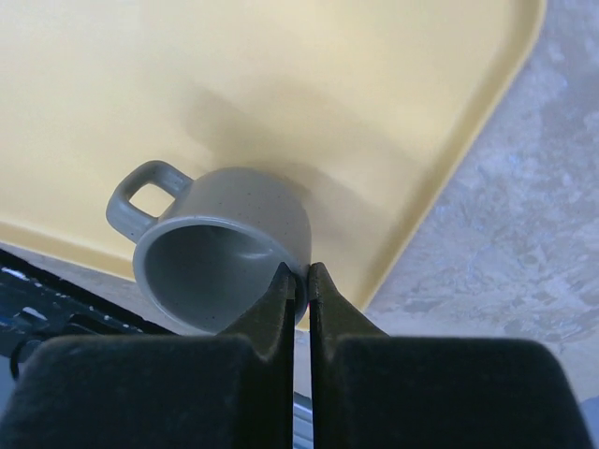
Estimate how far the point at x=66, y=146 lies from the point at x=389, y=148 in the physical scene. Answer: About 0.167 m apart.
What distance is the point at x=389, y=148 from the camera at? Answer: Roughly 0.174 m.
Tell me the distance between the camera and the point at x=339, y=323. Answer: 0.085 m, roughly.
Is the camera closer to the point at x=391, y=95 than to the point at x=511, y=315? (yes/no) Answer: Yes
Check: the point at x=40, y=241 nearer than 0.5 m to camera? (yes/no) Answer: Yes
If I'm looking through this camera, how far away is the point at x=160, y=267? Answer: That's 0.148 m.
